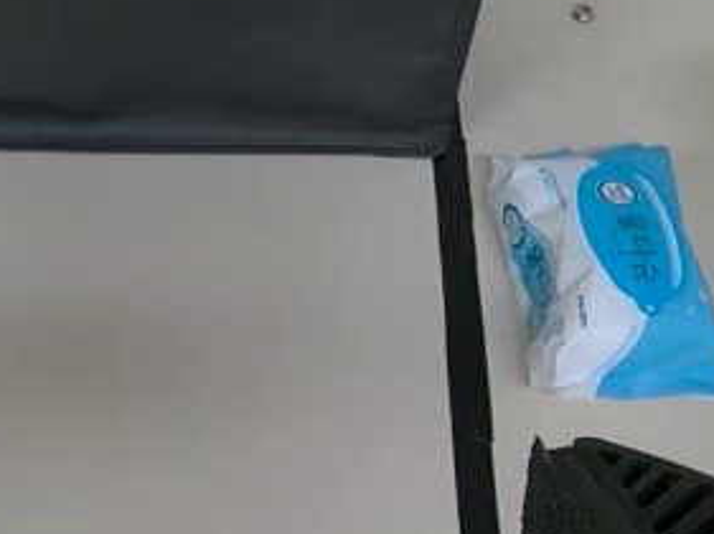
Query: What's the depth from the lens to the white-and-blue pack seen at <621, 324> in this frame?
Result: 17 in.
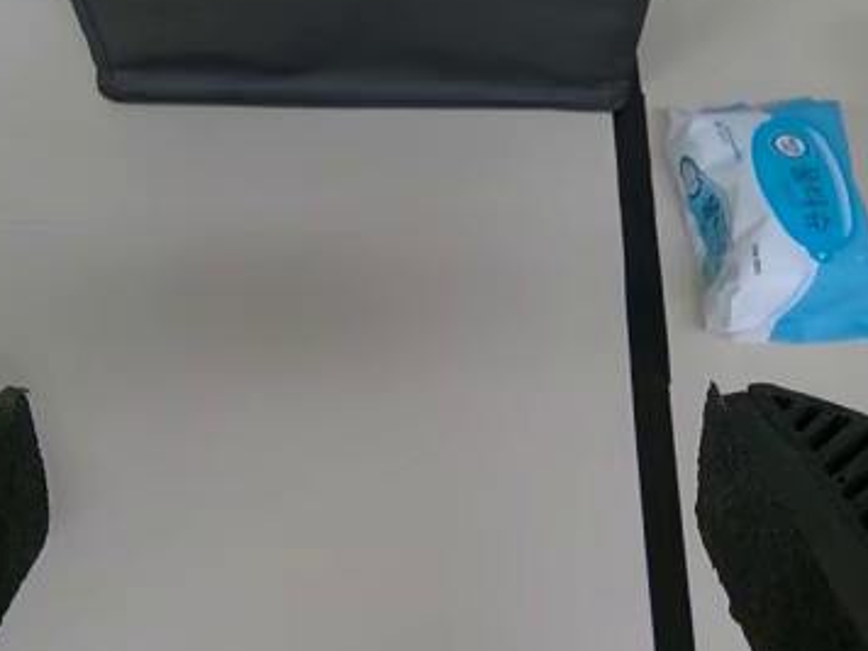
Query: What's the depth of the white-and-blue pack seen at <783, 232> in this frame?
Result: 17 in.
